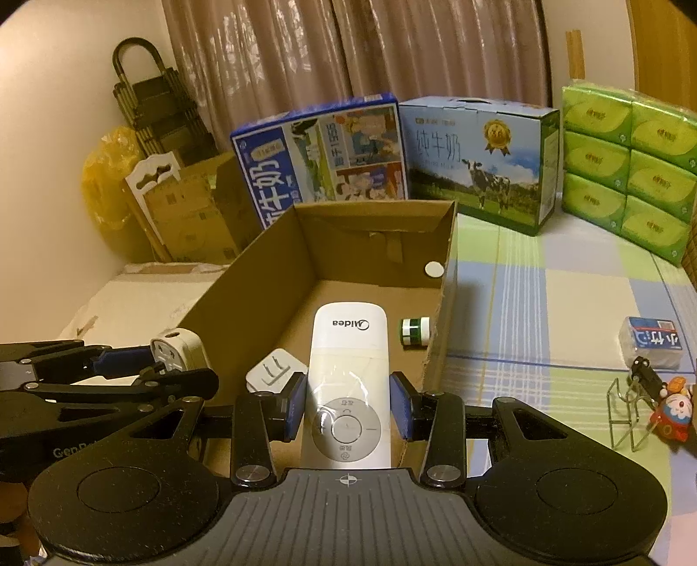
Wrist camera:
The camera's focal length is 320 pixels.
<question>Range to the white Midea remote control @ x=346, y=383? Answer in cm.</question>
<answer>13.8</answer>
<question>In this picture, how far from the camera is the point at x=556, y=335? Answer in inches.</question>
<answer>12.8</answer>
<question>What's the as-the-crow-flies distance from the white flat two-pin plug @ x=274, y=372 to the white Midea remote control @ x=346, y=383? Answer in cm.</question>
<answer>21.1</answer>
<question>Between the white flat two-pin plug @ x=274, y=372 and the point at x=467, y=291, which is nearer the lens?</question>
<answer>white flat two-pin plug @ x=274, y=372</answer>
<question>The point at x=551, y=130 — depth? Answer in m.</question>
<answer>0.380</answer>
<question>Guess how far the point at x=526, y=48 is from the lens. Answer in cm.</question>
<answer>89.1</answer>
